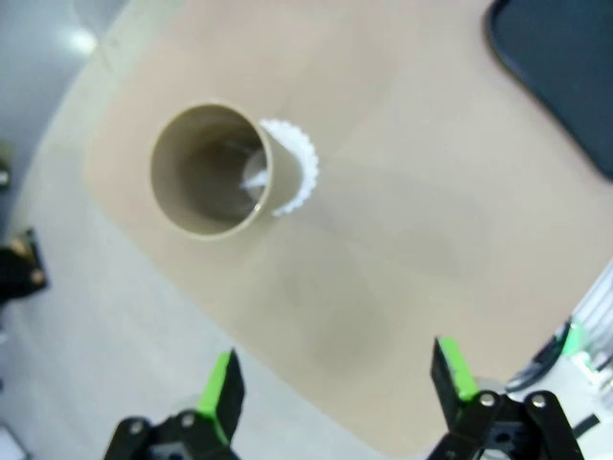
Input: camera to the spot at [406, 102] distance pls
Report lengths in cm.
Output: 32.3 centimetres
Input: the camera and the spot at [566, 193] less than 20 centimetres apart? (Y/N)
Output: N
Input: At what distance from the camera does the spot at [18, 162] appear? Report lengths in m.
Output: 1.378 metres
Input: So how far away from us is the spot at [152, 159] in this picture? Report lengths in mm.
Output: 205 millimetres
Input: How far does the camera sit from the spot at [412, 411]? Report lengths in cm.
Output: 37.0 centimetres
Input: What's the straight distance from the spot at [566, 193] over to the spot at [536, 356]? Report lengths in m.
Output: 0.278 metres
